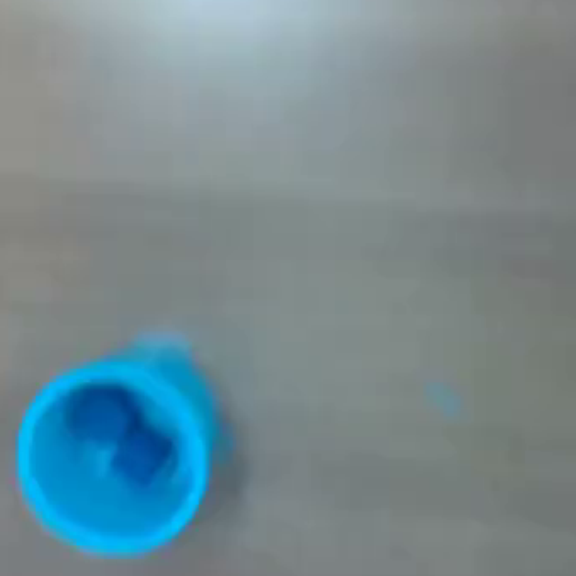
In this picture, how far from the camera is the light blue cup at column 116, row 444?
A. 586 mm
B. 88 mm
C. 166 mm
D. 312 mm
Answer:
A.
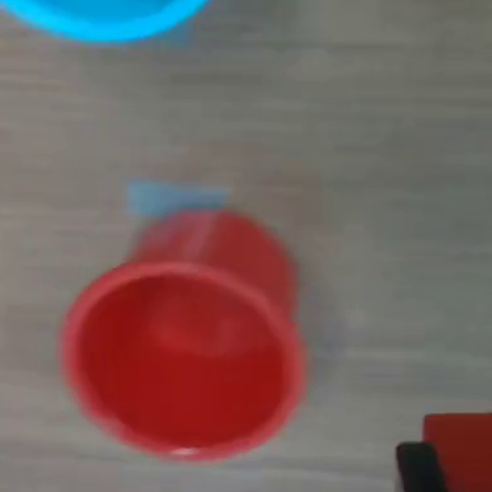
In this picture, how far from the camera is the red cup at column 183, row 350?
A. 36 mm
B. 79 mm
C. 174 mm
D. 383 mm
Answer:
D.
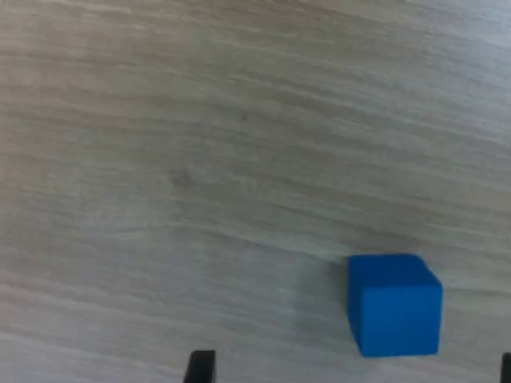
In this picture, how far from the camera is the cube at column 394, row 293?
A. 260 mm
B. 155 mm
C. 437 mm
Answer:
B.
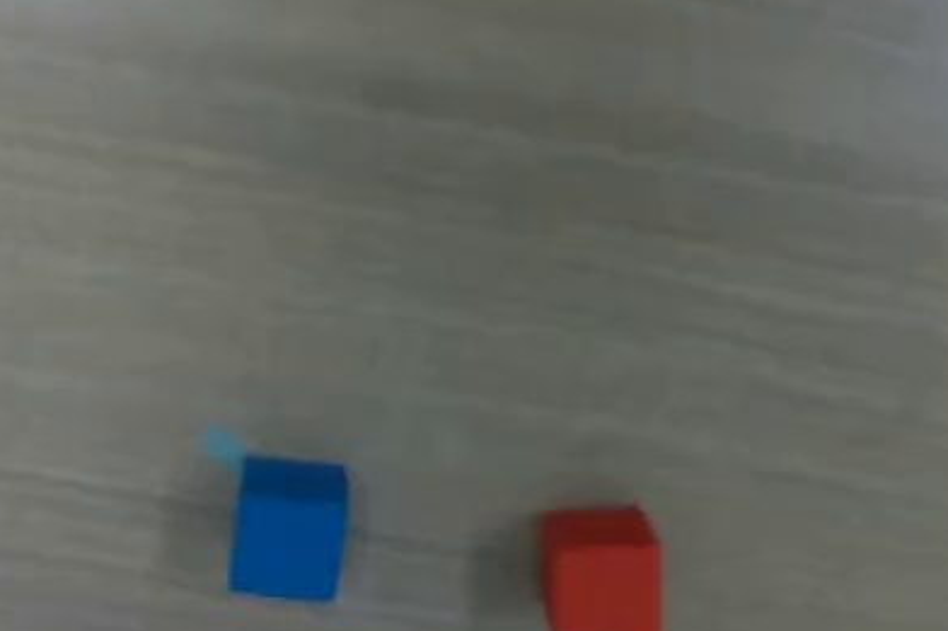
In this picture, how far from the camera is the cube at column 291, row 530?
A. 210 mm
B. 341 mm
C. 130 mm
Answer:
B.
